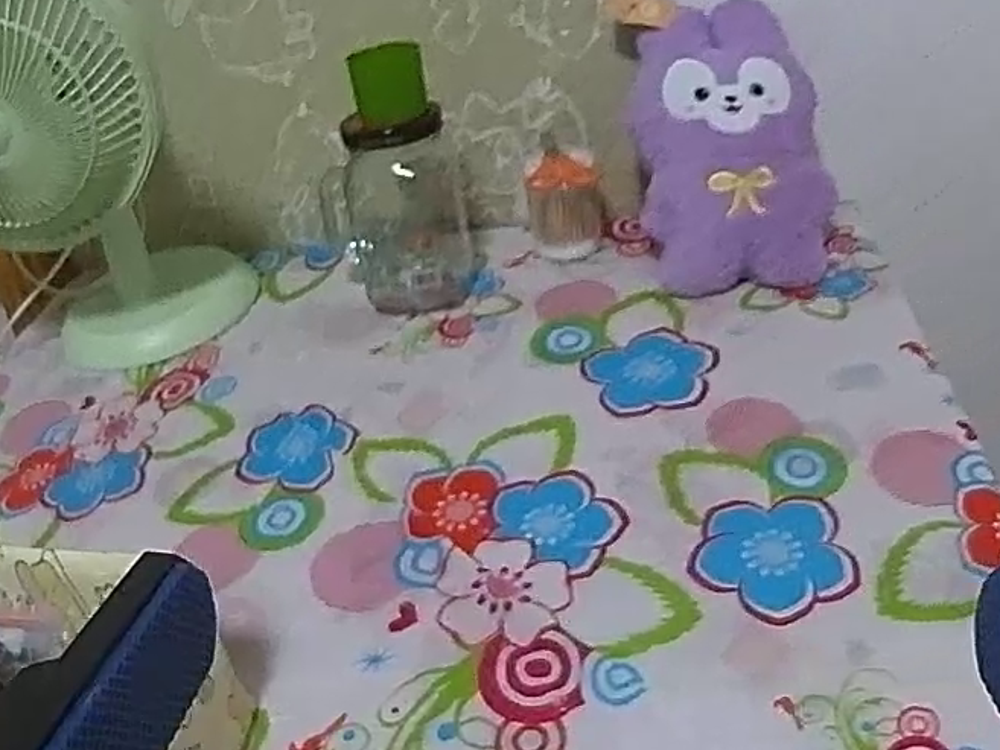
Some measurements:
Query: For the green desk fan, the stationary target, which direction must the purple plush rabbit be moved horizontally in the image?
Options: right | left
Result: left
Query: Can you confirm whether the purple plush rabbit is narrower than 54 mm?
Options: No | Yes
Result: No
